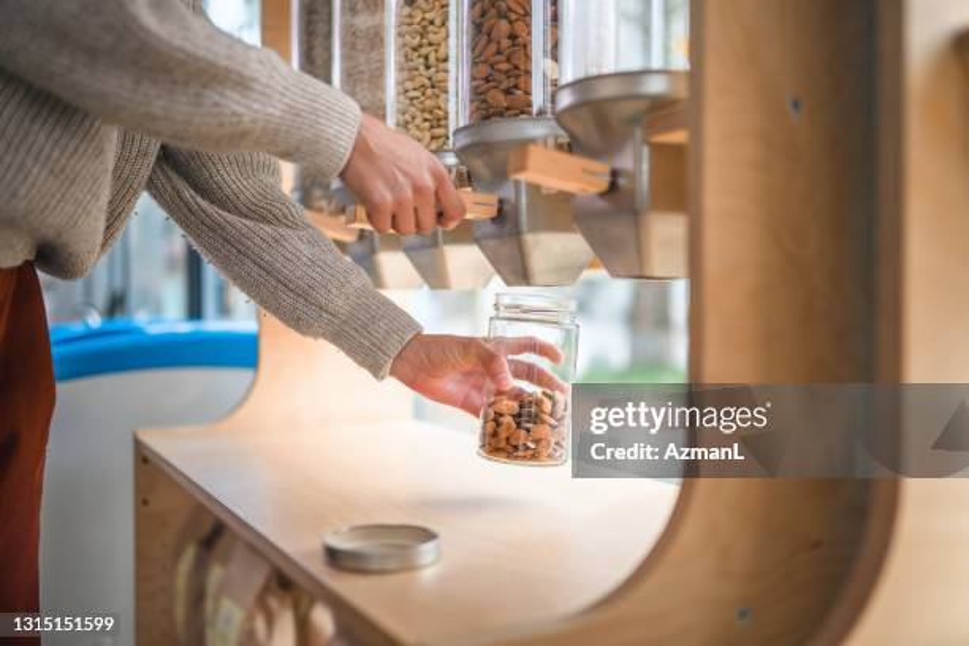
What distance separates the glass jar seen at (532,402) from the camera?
It's 47.8 in away.

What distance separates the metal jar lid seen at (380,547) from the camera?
It's 41.5 in away.

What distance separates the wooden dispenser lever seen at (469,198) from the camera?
It's 45.3 in away.

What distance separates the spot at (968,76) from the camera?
It's 37.3 in away.

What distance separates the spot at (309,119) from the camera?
It's 40.2 in away.

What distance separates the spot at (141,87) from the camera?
It's 37.6 in away.

